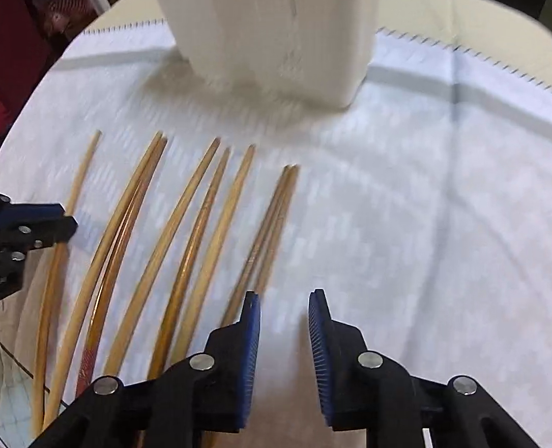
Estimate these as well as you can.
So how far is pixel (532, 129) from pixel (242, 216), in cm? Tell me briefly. It comes to 22.0 centimeters.
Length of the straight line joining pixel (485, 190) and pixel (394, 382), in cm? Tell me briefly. roughly 14.6 centimeters
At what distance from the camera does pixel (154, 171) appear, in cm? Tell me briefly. Close to 19.3 centimeters.
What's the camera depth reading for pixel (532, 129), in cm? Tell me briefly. Around 16.8 centimeters.
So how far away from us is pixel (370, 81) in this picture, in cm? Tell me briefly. Around 19.7 centimeters.
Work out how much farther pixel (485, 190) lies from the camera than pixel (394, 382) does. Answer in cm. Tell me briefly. It's 9.2 centimeters deeper.
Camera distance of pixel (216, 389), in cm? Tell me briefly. It's 7.0 centimeters away.
